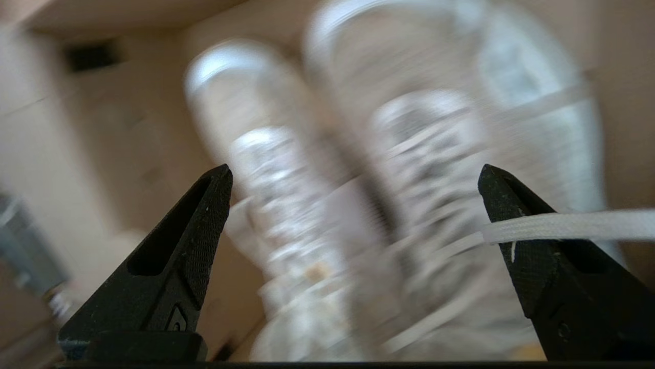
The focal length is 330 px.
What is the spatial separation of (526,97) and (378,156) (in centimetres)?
7.8

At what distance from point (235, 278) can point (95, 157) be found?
15.8 centimetres

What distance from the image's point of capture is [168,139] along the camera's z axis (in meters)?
0.264

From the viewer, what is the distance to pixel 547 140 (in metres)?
0.162

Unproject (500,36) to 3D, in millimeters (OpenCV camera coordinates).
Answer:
(81, -70, 154)

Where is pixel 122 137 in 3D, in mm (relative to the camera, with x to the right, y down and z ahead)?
(-150, -35, 238)

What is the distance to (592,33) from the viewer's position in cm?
15.7

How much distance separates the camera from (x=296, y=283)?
205 mm

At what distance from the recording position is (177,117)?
0.270m

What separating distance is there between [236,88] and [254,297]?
0.710ft

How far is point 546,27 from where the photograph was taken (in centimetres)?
16.4

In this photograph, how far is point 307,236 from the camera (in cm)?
19.7

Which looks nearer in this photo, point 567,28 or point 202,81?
point 567,28

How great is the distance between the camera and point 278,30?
0.731ft

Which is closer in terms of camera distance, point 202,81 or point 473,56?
point 473,56

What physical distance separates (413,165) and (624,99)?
10.4 centimetres

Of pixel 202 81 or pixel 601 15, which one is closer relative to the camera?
pixel 601 15
